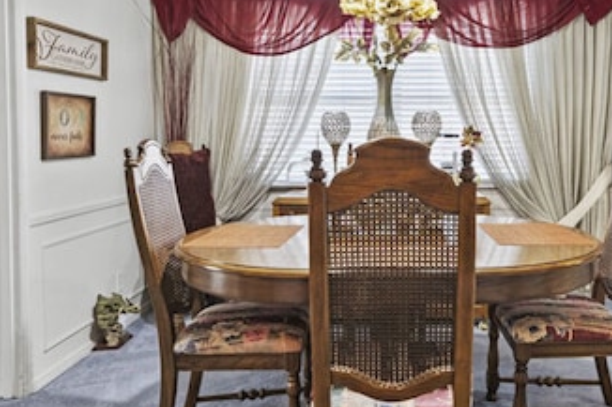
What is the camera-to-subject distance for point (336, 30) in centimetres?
406

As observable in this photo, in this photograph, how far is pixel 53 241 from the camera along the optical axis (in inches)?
123

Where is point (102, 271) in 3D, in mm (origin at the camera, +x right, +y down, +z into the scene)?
(-1136, 368, 3641)

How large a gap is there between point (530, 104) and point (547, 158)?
0.39m

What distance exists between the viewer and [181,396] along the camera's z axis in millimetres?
2836

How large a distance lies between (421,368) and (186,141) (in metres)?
2.93

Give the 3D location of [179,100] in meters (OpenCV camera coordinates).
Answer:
(-0.86, -0.73, 4.25)

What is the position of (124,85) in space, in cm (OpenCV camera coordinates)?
(-113, -76, 392)

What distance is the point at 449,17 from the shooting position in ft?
12.8

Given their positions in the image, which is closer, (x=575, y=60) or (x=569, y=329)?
(x=569, y=329)

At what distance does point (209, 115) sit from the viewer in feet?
14.0

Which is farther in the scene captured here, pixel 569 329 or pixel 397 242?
pixel 569 329

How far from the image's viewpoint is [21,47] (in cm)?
283

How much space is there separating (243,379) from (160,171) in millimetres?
1105

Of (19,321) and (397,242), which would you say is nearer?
(397,242)

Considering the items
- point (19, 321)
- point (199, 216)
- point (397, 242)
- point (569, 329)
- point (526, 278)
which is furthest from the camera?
point (199, 216)

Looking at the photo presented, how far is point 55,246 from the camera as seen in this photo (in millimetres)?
3150

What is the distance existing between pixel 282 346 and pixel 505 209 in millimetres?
2564

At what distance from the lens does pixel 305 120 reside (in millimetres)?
4197

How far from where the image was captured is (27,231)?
290 cm

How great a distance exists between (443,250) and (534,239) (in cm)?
86

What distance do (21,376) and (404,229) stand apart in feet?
7.24

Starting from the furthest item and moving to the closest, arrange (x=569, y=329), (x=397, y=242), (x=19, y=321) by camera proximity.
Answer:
(x=19, y=321) → (x=569, y=329) → (x=397, y=242)
